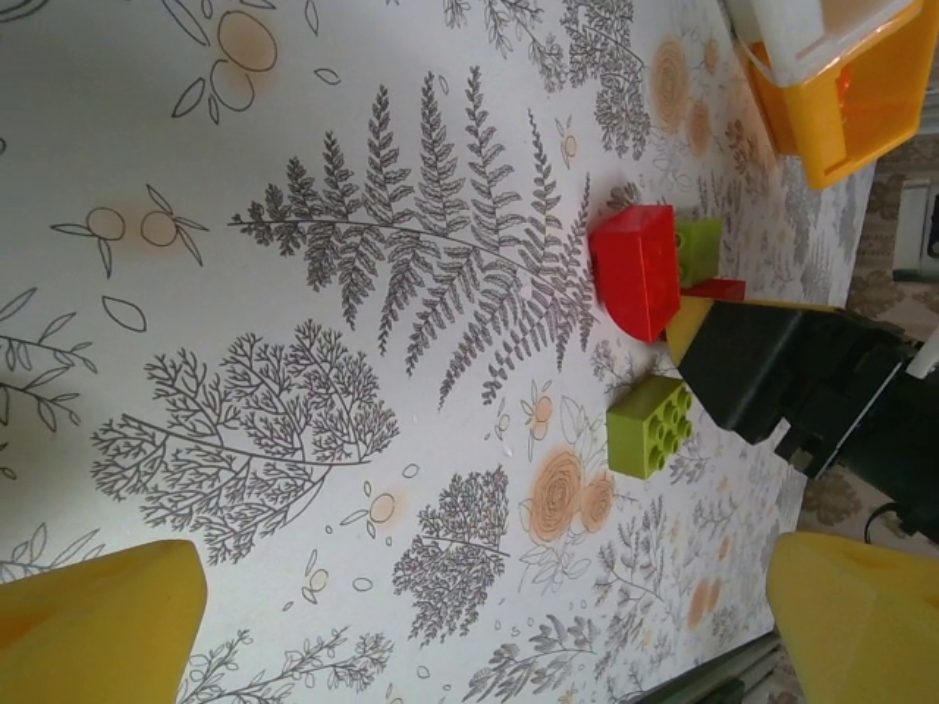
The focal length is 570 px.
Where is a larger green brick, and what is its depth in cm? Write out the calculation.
Location: (647, 426)
Endpoints: (622, 401), (674, 452)
Span in the image = √((674 - 622)² + (452 - 401)²) = 73 px
Actual span ≈ 3.6 cm
Distance = focal length × actual span / span in the image = 570 × 3.6 / 73 = 28.1 cm
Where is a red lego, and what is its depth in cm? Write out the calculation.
Location: (634, 253)
Endpoints: (630, 207), (639, 339)
Span in the image = √((639 - 630)² + (339 - 207)²) = 132 px
Actual span ≈ 5.3 cm
Distance = focal length × actual span / span in the image = 570 × 5.3 / 132 = 22.9 cm
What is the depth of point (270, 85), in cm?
12.2
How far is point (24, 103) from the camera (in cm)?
9.2
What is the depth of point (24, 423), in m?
0.098
